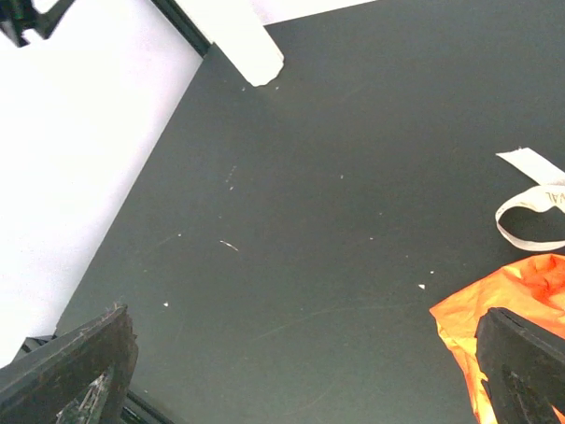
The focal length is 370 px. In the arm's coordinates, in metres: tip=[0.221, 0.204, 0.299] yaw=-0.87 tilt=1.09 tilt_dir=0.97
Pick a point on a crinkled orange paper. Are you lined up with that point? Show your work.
Crinkled orange paper: pixel (551, 289)
Spot straight below the gripper: (458, 400)
Offset right in the picture ≈ 0.089 m
Offset up in the picture ≈ 0.070 m
Picture right, in the arm's axes = (cos(yaw), sin(yaw)) = (cos(-0.87), sin(-0.87)) = (0.645, -0.764)
Picture up, in the arm's axes = (-sin(yaw), cos(yaw)) = (0.764, 0.645)
Move = offset right * picture right + offset up * picture up = 0.089 * (0.645, -0.764) + 0.070 * (0.764, 0.645) = (0.111, -0.023) m
Goal = tip + move = (0.221, 0.204) + (0.111, -0.023) = (0.332, 0.181) m
Distance to move = sqrt(0.111^2 + (-0.023)^2) = 0.113 m
Lined up (within 0.02 m)? 0.113 >= 0.02, so no
